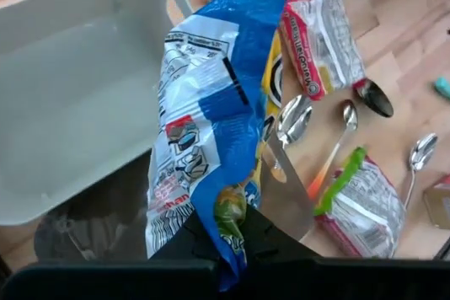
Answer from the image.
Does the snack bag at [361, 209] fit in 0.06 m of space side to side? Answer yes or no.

No.

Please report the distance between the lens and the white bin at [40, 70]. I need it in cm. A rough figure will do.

Approx. 24 cm.

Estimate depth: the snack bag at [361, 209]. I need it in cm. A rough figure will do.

Approx. 32 cm.

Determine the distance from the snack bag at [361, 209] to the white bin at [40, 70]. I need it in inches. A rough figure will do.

Approx. 15 in.

